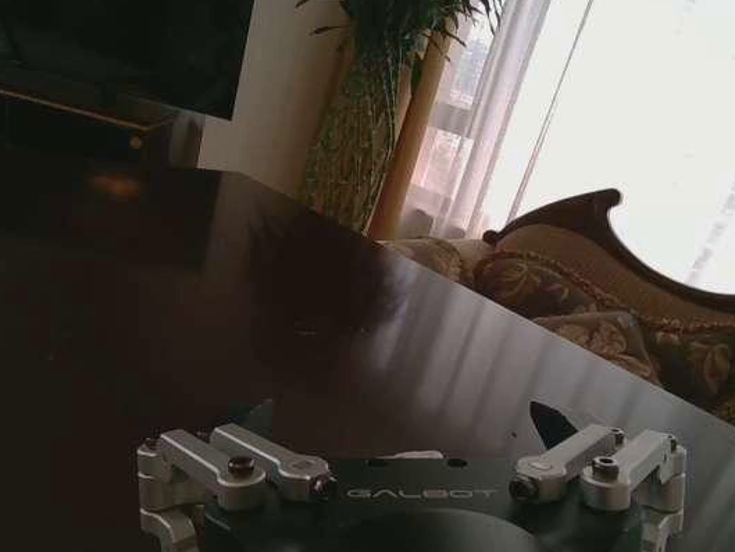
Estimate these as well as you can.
[request] From point (556,284), how far is point (727,163) (m)? Format: JSON
[reply] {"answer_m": 0.95}
[request] From point (632,359), how far is point (373,64) (m)? Format: JSON
[reply] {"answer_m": 1.34}
[request] From point (42,42), how far is point (396,224) (m)? Format: JSON
[reply] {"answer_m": 1.66}
[request] Of the two, point (632,359) and point (396,224), which one is farther back? Format: JSON
[reply] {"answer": "point (396,224)"}
[request] Point (499,196) further away than point (373,64)? Format: JSON
[reply] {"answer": true}
[request] which of point (556,284) and point (42,42) does the camera see from farther away
Format: JSON
[reply] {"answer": "point (42,42)"}
